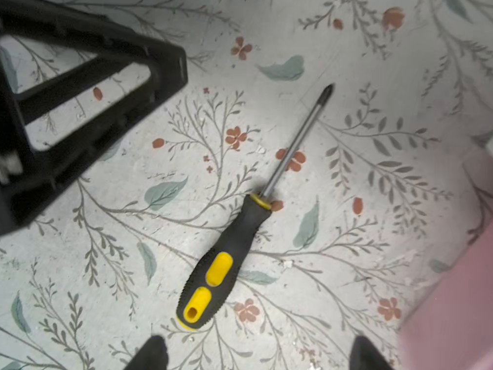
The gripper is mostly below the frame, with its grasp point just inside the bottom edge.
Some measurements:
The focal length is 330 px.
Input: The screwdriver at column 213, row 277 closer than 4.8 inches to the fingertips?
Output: yes
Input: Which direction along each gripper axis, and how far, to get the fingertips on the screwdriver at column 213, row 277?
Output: 1.0 inches to the left, 1.9 inches down, 3.1 inches forward
